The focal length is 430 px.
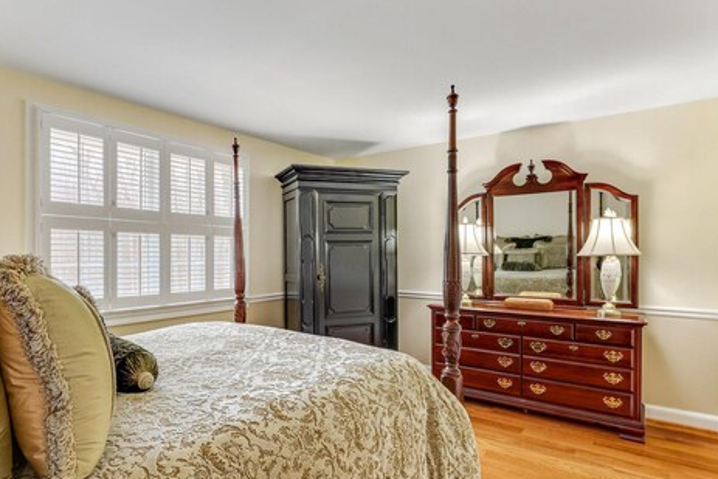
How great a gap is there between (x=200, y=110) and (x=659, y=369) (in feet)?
13.0

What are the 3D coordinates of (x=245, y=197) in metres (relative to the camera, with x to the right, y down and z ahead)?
(-1.05, -0.38, 3.89)

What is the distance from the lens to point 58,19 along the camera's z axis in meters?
1.95

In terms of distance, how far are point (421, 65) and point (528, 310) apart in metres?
2.01

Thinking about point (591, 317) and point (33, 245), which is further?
point (591, 317)

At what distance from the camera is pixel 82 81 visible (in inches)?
104

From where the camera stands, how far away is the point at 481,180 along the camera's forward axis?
412cm

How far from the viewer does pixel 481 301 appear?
154 inches

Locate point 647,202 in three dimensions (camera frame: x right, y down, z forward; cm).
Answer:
(215, -27, 353)

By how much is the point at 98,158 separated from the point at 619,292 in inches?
158

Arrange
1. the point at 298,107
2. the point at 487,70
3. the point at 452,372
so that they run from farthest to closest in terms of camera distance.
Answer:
the point at 298,107
the point at 487,70
the point at 452,372

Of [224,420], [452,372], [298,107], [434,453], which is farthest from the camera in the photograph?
[298,107]

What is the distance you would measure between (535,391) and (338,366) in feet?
7.52

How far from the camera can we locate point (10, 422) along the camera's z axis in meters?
0.81

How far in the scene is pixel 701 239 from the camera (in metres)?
3.35

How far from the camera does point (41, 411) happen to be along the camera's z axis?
2.60ft

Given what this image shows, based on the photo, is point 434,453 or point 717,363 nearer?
point 434,453

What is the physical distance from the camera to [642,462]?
271 cm

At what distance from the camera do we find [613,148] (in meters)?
3.65

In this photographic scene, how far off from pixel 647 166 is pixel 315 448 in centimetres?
344

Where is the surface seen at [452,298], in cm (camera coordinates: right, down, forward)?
(46, 30, 224)

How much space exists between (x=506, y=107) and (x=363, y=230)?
1.49 meters

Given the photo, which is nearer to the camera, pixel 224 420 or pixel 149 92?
pixel 224 420
